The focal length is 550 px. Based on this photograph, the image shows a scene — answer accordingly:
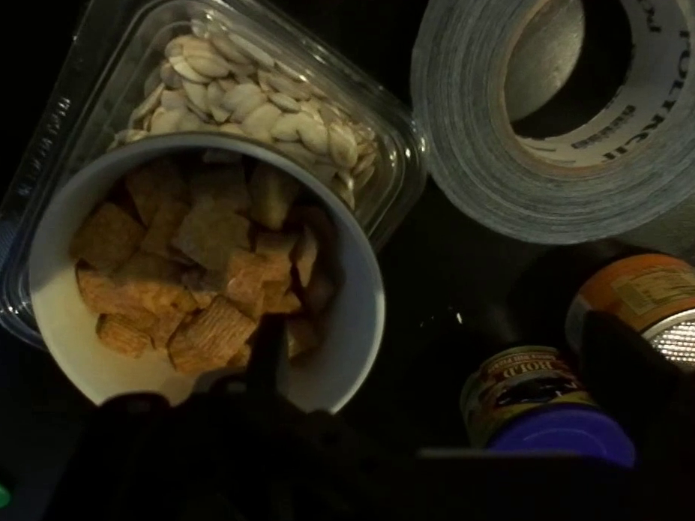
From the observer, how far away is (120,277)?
0.18 metres

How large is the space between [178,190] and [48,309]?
0.06 m

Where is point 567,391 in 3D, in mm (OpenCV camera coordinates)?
(124, 74, 313)

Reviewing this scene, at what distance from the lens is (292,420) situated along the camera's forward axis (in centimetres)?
9.6

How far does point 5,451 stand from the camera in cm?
37.6

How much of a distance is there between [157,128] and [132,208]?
0.07 m

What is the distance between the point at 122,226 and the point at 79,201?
0.01m

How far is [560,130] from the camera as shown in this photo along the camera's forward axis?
290mm

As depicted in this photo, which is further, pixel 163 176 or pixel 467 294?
pixel 467 294

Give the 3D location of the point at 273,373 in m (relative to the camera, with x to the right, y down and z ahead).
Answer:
(-0.017, 0.026, 0.125)

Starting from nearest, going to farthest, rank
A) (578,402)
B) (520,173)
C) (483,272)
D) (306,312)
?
(306,312)
(520,173)
(578,402)
(483,272)

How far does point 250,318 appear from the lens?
19.8 cm

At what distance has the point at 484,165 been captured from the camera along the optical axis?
24.9 centimetres

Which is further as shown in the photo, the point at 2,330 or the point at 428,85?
the point at 2,330

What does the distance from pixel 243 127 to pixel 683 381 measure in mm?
185

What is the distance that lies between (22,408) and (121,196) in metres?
0.26

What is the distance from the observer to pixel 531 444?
0.996 ft

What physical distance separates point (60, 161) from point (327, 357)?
0.13 metres

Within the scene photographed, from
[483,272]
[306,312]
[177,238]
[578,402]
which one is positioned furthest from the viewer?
[483,272]

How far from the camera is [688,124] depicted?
245 mm

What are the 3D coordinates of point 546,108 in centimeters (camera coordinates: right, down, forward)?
(10.2, -7.8, 28.6)

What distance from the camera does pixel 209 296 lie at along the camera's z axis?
7.64 inches

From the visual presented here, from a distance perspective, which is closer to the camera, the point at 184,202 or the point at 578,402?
the point at 184,202
